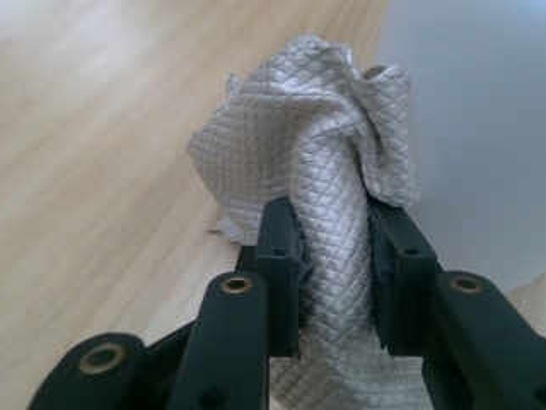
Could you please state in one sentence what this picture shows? The picture shows a black gripper holding a bunched grey cloth with a quilted pattern above a light wooden surface.
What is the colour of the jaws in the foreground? The jaws are black.
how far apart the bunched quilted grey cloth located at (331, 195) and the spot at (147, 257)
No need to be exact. From the bunched quilted grey cloth located at (331, 195) to the spot at (147, 257) it is 10 centimeters.
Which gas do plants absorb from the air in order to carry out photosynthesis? Carbon dioxide
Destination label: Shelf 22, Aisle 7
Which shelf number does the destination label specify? The label specifies shelf 22.
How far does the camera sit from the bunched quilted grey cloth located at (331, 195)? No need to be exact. Measured from the camera, the bunched quilted grey cloth located at (331, 195) is 8 centimeters away.
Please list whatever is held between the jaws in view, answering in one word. Cloth
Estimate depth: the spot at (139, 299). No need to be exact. The z-distance from the camera to the spot at (139, 299) is 15 centimeters.
